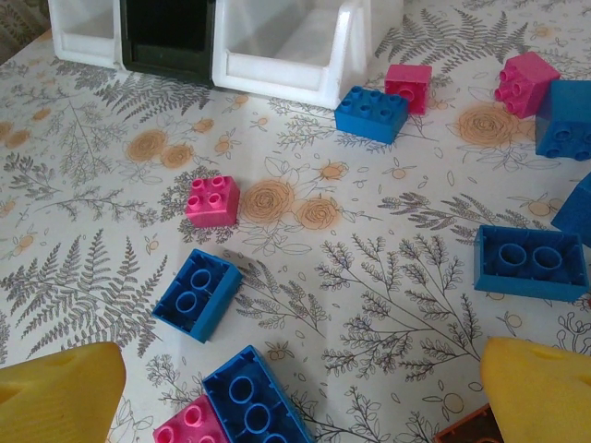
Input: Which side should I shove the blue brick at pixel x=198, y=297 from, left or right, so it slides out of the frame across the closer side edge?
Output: right
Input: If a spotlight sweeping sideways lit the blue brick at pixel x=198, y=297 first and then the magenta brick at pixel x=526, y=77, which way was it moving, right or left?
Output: right
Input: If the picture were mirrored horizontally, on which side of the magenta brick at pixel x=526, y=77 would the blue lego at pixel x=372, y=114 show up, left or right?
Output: right
